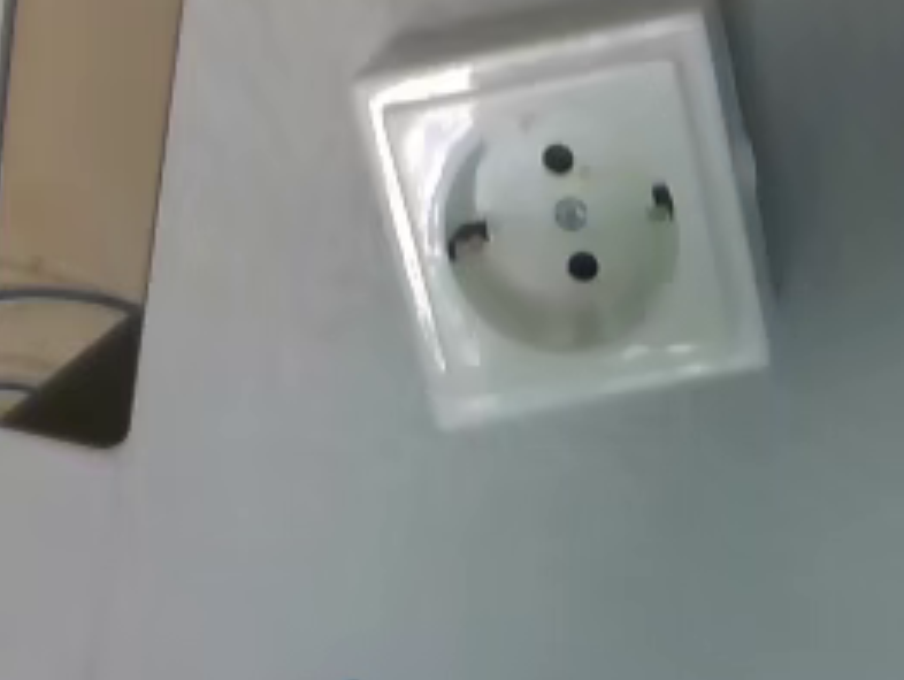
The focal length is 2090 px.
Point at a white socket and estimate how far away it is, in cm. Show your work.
Pixel: (560, 160)
Edges: (533, 22), (607, 394)
Size in pixels = √((607 - 533)² + (394 - 22)²) = 379 px
Real size ≈ 6.5 cm
Depth = focal length × real size / size in pixels = 2090 × 6.5 / 379 = 35.8 cm
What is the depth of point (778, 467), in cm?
42.4
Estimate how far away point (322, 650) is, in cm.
43.9
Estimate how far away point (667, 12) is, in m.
0.35
